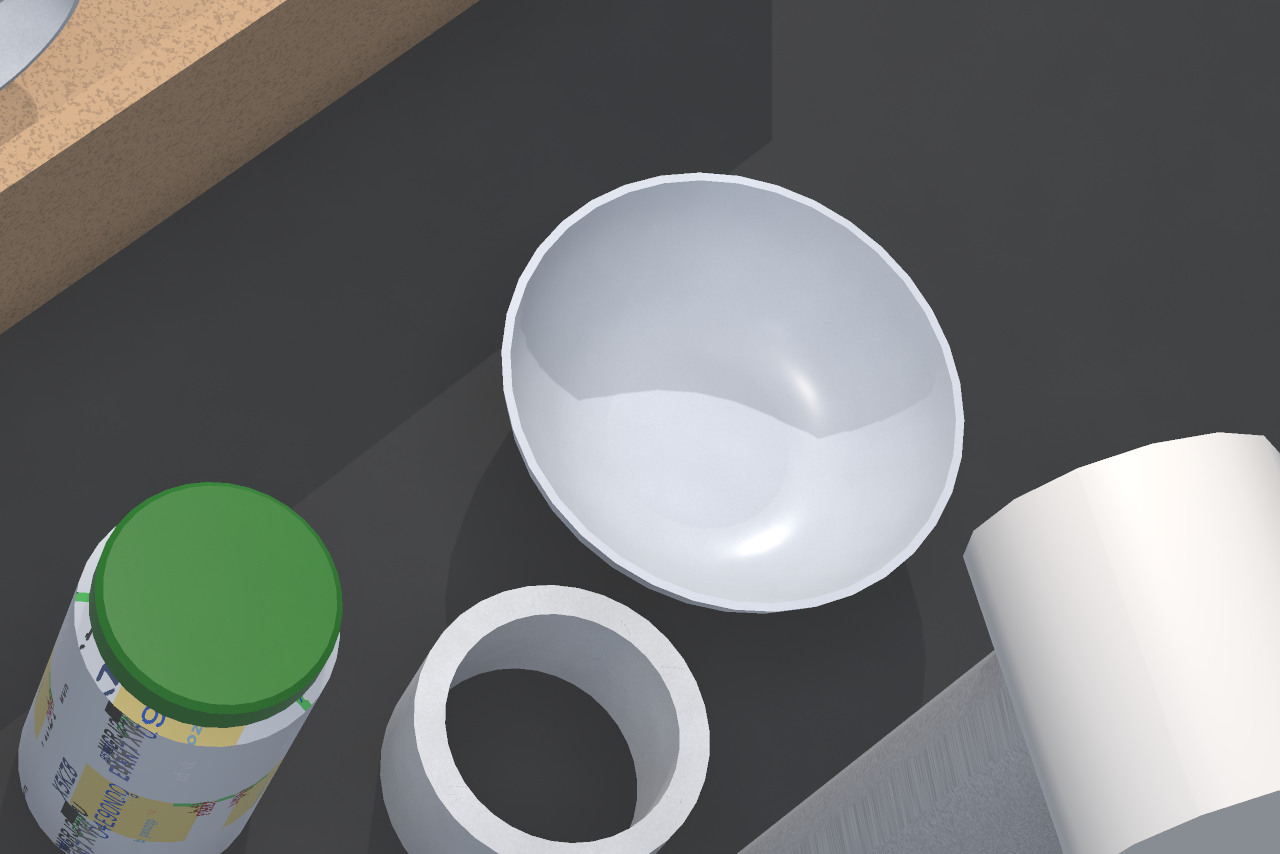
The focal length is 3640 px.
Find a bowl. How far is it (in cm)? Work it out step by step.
Pixel: (731, 393)
Opposite edges: (523, 271), (939, 517)
Apparent size = √((939 - 523)² + (517 - 271)²) = 483 px
Actual size ≈ 16.0 cm
Distance from the camera = focal length × actual size / apparent size = 3640 × 16.0 / 483 = 120.6 cm
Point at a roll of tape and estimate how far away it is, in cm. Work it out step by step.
Pixel: (577, 655)
Opposite edges: (390, 719), (706, 719)
Apparent size = 706 - 390 = 316 px
Actual size ≈ 10.0 cm
Distance from the camera = focal length × actual size / apparent size = 3640 × 10.0 / 316 = 115.2 cm
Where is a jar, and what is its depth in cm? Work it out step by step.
Pixel: (180, 674)
Opposite edges: (59, 632), (301, 725)
Apparent size = √((301 - 59)² + (725 - 632)²) = 259 px
Actual size ≈ 7.5 cm
Distance from the camera = focal length × actual size / apparent size = 3640 × 7.5 / 259 = 105.4 cm
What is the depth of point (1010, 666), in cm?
78.6
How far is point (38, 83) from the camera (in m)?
1.233
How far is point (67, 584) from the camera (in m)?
1.163
